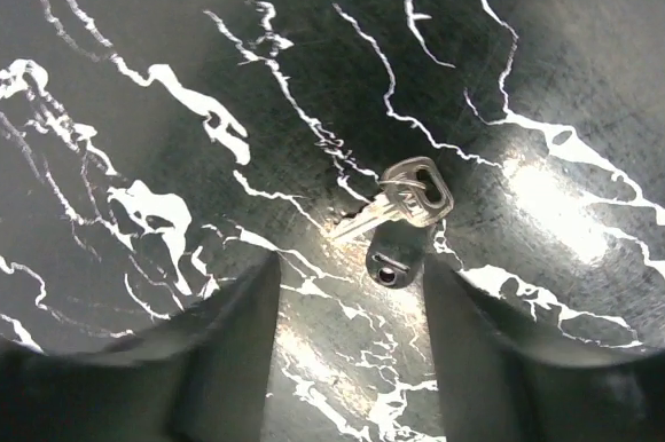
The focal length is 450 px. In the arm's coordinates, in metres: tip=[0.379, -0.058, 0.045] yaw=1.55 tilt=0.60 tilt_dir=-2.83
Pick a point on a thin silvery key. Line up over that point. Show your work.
Thin silvery key: pixel (416, 197)
Spot straight below the gripper: (369, 230)
Gap right in the picture ≈ 0.019 m
Gap up in the picture ≈ 0.013 m
Picture right, in the arm's axes = (cos(yaw), sin(yaw)) = (cos(1.55), sin(1.55)) = (0.021, 1.000)
Picture up, in the arm's axes = (-sin(yaw), cos(yaw)) = (-1.000, 0.021)
Move = gap right * picture right + gap up * picture up = 0.019 * (0.021, 1.000) + 0.013 * (-1.000, 0.021) = (-0.013, 0.019) m
New position = tip + move = (0.379, -0.058) + (-0.013, 0.019) = (0.366, -0.039) m
Distance to move = sqrt((-0.013)^2 + 0.019^2) = 0.023 m
Lined up before moving (within 0.02 m)? 0.023 >= 0.02, so no
